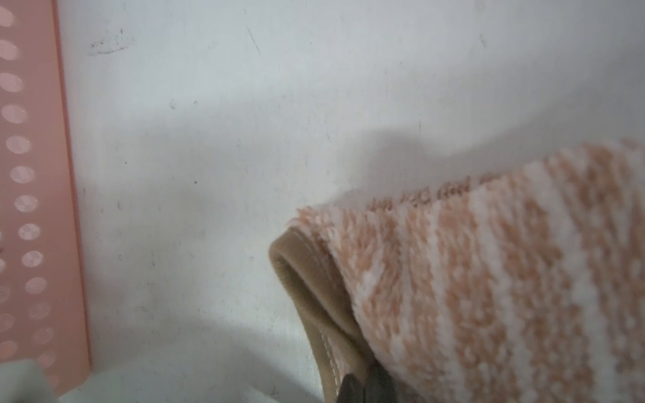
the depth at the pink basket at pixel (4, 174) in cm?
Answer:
15.1
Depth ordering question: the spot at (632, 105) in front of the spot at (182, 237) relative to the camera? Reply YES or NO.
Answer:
YES
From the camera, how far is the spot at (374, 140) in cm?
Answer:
10.1
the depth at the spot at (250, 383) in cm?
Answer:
13.8
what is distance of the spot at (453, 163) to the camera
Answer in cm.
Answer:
9.0
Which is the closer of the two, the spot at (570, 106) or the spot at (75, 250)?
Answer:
spot at (570, 106)
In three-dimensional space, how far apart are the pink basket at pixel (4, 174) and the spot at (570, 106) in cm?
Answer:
23.8
